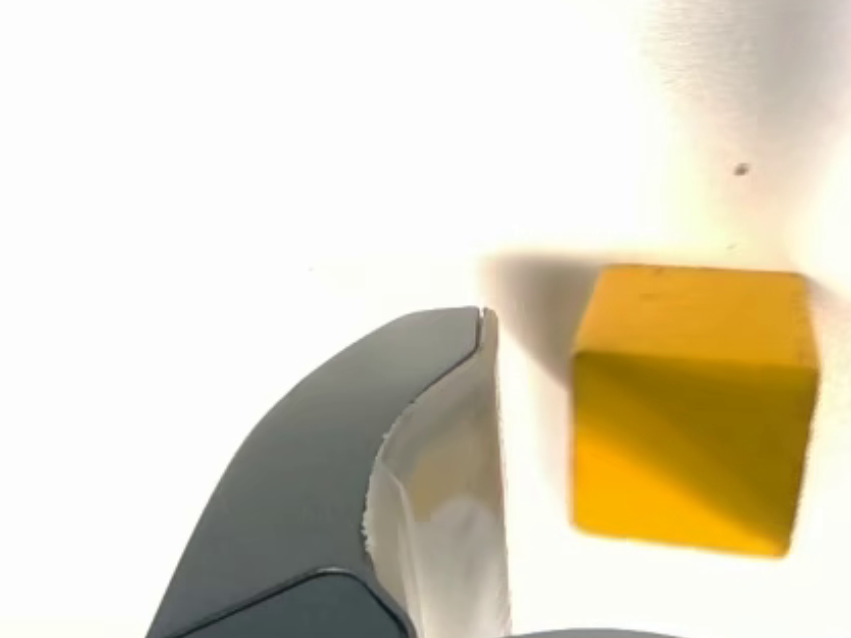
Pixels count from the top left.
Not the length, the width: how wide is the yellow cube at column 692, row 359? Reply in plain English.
A grasp on the yellow cube at column 692, row 359 requires a jaw opening of about 3.7 cm.
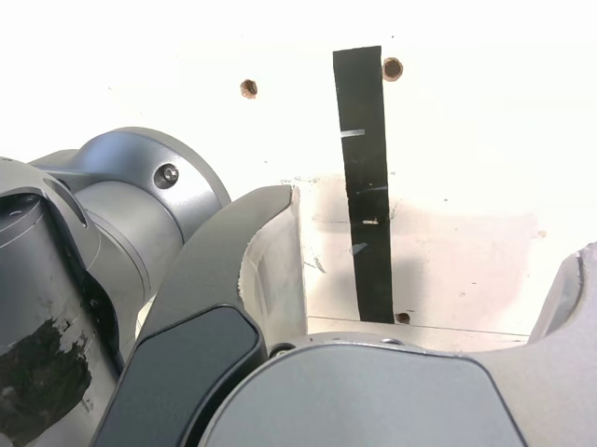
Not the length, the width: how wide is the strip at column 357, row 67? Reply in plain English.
A grasp on the strip at column 357, row 67 requires a jaw opening of about 2.0 cm.
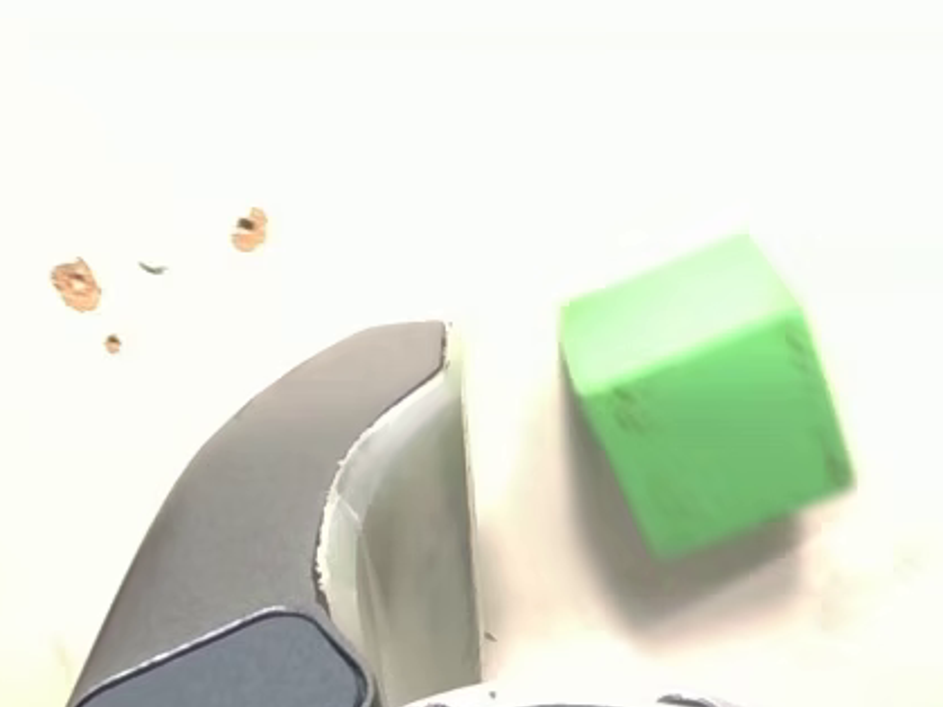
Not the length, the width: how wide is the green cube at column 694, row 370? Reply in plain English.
A grasp on the green cube at column 694, row 370 requires a jaw opening of about 3.9 cm.
